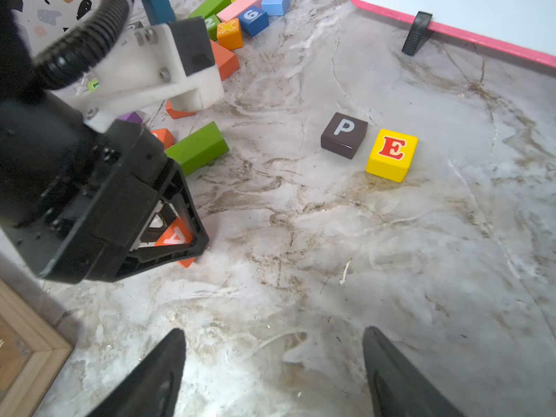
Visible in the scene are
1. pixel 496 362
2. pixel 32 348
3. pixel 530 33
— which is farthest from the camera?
pixel 530 33

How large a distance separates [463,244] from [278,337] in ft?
0.46

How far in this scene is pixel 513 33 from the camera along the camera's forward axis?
190 mm

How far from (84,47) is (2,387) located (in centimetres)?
20.7

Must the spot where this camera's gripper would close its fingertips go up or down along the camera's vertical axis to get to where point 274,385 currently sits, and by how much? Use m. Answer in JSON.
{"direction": "down", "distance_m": 0.055}

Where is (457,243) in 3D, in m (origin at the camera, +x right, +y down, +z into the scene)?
(0.123, 0.022, 0.162)

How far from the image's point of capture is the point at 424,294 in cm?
15.4

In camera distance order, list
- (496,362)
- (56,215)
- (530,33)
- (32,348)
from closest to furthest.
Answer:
(56,215) → (496,362) → (32,348) → (530,33)

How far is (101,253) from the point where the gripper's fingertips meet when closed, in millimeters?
81

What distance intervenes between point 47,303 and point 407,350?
289mm

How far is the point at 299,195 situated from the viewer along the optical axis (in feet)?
0.66

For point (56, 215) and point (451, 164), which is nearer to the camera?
point (56, 215)

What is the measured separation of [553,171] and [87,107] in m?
0.29

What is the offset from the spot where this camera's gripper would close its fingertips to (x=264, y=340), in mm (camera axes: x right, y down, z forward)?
(-9, 34, 65)

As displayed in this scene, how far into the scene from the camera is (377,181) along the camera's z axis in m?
0.19

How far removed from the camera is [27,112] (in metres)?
0.08

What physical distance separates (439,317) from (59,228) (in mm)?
203

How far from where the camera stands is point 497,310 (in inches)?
5.65

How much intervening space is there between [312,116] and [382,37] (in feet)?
0.41

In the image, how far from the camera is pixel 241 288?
0.583 ft

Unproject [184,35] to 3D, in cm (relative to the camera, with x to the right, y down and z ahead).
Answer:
(-4.8, -8.2, 11.8)

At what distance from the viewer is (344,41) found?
26.8 centimetres

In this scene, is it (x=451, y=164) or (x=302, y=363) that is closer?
(x=302, y=363)

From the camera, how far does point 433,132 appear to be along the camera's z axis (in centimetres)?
20.0

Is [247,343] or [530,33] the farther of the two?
[530,33]

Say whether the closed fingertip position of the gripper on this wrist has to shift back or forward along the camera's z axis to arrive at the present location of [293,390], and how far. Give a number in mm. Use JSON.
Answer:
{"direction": "forward", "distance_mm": 51}

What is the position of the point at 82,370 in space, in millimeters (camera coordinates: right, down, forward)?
(-148, 114, 175)
